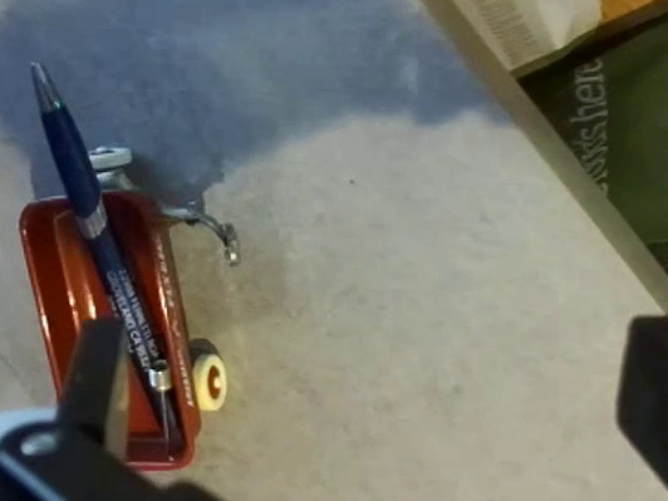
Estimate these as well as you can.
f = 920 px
Determine the distance from the small metal handle at (211, 225) to the point at (64, 348). Report lengths in cm. -> about 7.0 centimeters
What's the camera's distance to the pale table at (397, 289)? Report lengths in cm. -> about 32.3 centimeters
What's the camera's distance to the dark blue pen at (72, 158)? Report lengths in cm. -> about 28.3 centimeters
I want to know how far the small metal handle at (211, 225) is from the camera. Report lengths in cm. -> about 30.7 centimeters
From this vantage point, how far off is the point at (593, 155)? Report lengths in cm. -> about 79.8 centimeters
How far does the camera sit from the red toy cart at (65, 271)? Report lengths in cm. -> about 31.1 centimeters
Camera-to-point at (602, 89) range? Report lengths in cm. -> about 89.2 centimeters
Is the point at (273, 397) less than 60 centimeters from the camera? True or false? -> true
